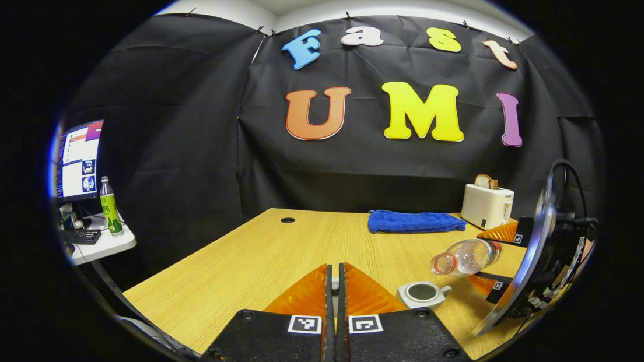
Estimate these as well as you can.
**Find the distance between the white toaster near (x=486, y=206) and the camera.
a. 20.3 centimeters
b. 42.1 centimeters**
b

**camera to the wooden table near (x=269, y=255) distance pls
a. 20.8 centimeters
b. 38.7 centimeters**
b

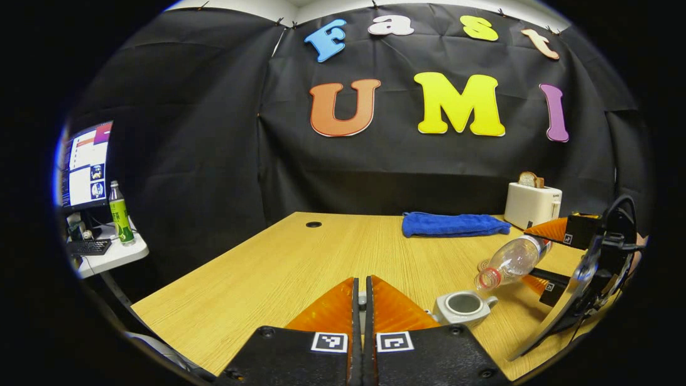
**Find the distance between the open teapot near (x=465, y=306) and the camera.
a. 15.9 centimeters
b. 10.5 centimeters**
a

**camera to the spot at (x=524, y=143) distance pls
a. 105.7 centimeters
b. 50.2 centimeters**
b

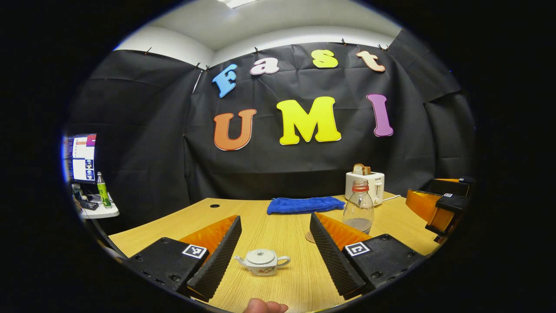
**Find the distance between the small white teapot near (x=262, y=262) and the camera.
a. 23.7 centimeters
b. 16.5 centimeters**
b

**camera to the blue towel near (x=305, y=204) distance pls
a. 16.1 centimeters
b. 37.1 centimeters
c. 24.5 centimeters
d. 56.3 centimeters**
d

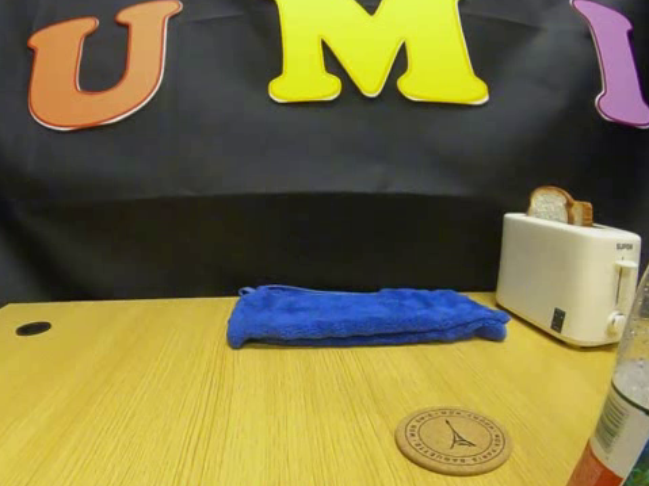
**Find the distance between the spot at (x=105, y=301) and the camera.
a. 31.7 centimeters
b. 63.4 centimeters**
b

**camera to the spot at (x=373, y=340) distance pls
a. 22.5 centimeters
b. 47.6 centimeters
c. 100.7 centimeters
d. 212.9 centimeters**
b

